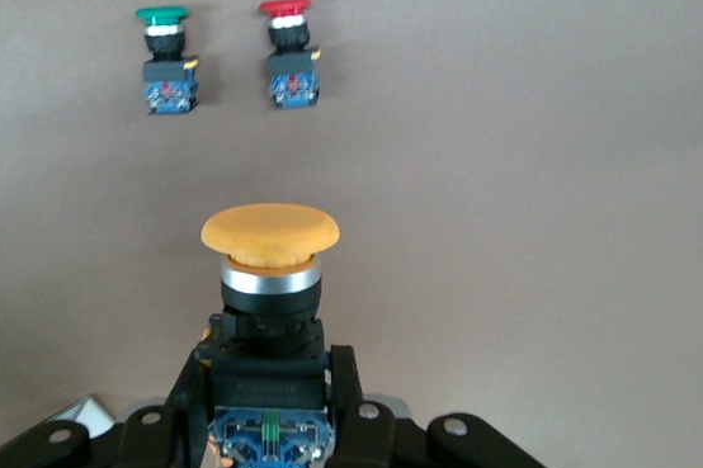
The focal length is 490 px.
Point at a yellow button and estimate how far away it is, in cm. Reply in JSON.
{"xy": [268, 236], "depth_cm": 13.7}
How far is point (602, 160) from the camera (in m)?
0.398
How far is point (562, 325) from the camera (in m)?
0.454
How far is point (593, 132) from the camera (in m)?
0.391
